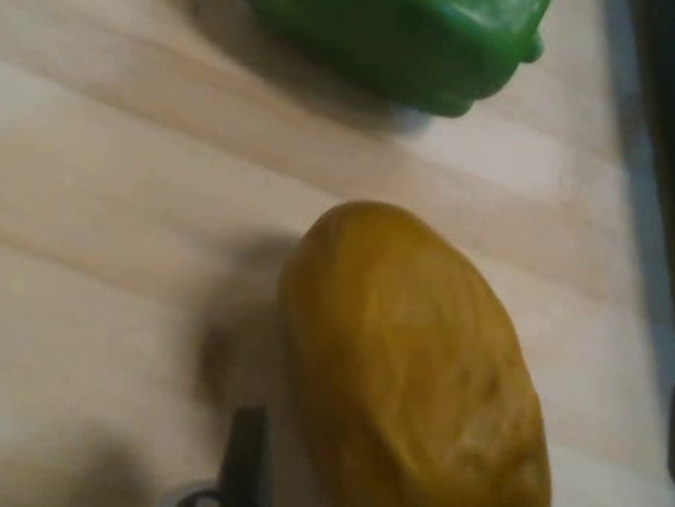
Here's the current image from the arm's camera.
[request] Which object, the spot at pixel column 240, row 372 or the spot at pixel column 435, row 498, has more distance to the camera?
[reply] the spot at pixel column 240, row 372
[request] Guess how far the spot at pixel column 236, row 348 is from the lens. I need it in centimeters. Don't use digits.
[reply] twenty-four centimetres
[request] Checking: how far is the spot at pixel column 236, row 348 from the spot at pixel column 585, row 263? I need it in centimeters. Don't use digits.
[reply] eleven centimetres
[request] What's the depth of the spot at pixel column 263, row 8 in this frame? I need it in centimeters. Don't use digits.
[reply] twenty-six centimetres
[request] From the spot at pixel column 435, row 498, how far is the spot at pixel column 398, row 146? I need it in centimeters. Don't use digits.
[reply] twelve centimetres
